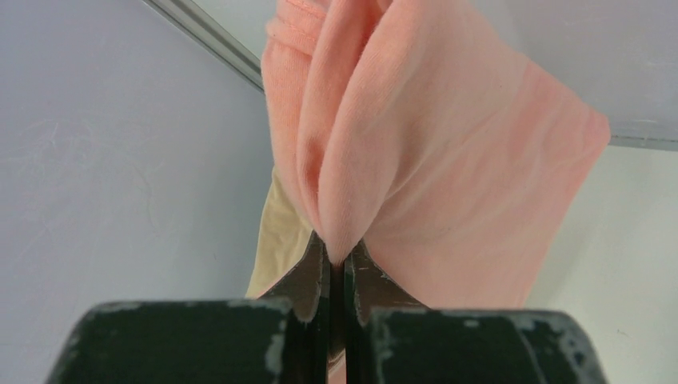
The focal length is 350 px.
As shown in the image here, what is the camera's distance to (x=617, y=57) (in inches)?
10.42

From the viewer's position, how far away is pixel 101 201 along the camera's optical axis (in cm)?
42.4

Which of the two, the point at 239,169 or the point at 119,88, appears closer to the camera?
the point at 119,88

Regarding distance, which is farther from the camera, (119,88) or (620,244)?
(119,88)

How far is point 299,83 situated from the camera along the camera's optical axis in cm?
12.0

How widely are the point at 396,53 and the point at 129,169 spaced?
45.0 centimetres

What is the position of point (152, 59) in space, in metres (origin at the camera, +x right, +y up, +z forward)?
(-0.245, 0.171, 0.437)

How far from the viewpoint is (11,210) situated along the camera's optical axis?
363 mm

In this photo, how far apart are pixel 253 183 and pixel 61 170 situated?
0.266 meters

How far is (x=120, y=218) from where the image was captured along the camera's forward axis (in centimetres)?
44.5

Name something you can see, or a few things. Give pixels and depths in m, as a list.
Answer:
- salmon-pink tee (448,161): 0.164 m

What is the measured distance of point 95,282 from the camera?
437 millimetres

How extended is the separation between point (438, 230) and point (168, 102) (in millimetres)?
430

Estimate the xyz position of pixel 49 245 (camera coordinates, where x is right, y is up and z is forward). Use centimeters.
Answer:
(-33.9, -5.9, 39.2)

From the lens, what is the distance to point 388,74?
10.1 cm

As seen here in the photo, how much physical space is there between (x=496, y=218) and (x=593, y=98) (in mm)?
214

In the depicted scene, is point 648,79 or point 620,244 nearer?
point 648,79

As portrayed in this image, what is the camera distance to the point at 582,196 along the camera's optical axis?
34.6 cm
